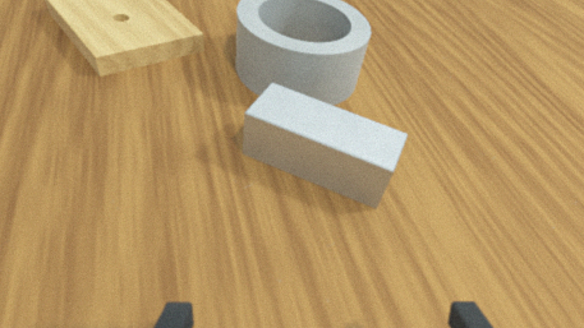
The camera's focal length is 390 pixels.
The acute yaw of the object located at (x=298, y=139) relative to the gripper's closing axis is 23 deg.
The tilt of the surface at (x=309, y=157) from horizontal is 90 deg.
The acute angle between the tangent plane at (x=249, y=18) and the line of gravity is 89 deg.
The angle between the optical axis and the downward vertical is 46 deg.
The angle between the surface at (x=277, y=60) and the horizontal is 90 deg.
